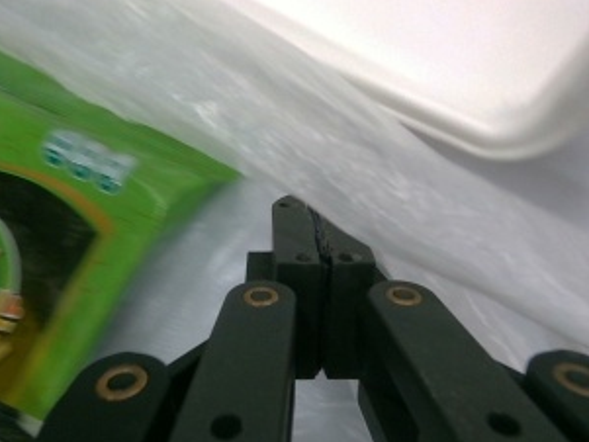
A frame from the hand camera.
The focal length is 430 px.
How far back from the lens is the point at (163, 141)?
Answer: around 4.6 in
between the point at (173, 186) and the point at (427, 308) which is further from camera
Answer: the point at (173, 186)
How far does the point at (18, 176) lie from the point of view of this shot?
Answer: around 4.7 in
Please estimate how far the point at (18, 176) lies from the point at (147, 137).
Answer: around 1.6 in
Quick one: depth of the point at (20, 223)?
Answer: around 4.6 in
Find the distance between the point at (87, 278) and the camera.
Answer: around 4.2 in
